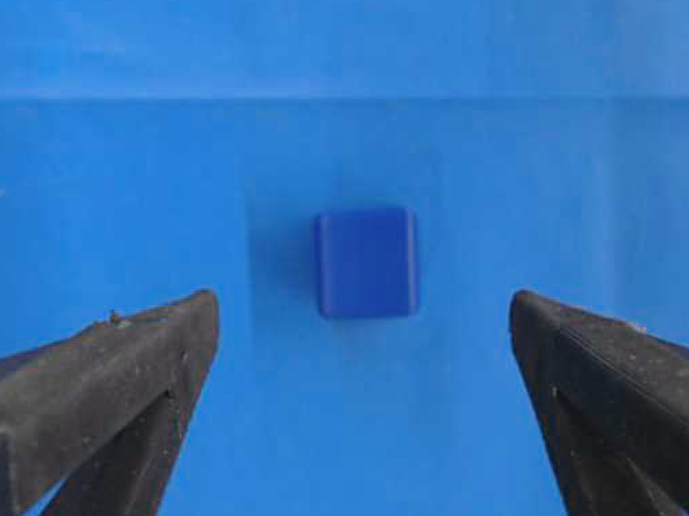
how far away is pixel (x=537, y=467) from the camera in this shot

14.7 in.

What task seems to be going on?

Picking up a blue block

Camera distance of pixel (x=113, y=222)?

14.4 in.

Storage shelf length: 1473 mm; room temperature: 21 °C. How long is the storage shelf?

The storage shelf is 1473 mm long.

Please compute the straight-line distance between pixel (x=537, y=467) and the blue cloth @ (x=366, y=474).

2.9 in.

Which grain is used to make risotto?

Rice

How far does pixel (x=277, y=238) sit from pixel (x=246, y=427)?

3.2 in.

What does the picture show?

A small dark blue block sits on a creased, lighter blue surface between two black gripper fingers.

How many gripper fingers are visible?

Two

